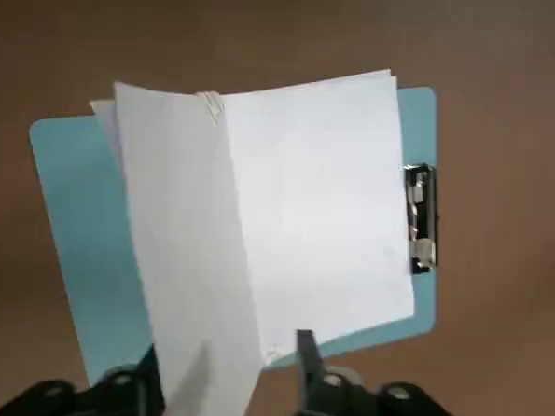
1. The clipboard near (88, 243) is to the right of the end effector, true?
No
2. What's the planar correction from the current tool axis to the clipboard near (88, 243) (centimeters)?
Shift 11.7 centimeters left and 2.6 centimeters up.
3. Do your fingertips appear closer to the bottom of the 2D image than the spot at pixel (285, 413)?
No.
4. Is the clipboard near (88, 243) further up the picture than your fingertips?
Yes.
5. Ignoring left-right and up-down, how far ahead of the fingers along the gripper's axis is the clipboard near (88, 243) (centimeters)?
Around 10.8 centimeters forward.
